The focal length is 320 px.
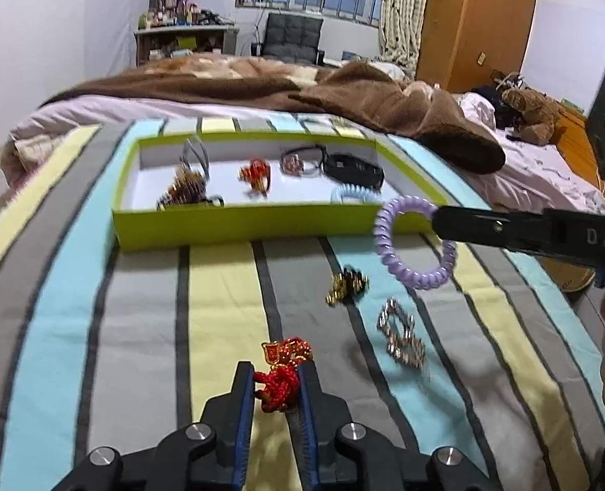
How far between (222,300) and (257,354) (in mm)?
41

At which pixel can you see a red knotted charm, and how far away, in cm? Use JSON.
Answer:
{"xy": [281, 383], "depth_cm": 12.0}

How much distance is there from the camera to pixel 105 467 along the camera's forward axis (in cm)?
5.0

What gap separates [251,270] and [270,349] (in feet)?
0.26

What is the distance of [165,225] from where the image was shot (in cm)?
19.4

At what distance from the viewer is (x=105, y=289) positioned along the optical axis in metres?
0.17

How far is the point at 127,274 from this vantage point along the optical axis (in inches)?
7.08

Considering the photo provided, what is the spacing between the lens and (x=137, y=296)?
168 millimetres

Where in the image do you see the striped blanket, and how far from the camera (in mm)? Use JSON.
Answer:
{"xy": [134, 326], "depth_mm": 152}

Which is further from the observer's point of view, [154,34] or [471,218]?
[154,34]

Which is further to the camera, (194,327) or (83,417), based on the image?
(194,327)

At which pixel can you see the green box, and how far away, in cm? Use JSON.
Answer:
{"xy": [248, 229], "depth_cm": 21.8}

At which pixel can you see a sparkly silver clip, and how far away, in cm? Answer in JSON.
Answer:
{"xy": [402, 334], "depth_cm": 18.4}

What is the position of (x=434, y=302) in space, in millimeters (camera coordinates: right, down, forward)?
(96, 38, 212)

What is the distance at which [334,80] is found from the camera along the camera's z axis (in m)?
0.80

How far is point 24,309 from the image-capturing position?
0.452 feet

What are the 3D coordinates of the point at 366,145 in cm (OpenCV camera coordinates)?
(8.0, -12.5, 37.5)

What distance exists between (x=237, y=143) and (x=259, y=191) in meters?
0.08

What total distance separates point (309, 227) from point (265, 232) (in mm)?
33

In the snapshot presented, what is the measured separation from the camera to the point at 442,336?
188mm

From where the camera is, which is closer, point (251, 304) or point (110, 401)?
point (110, 401)
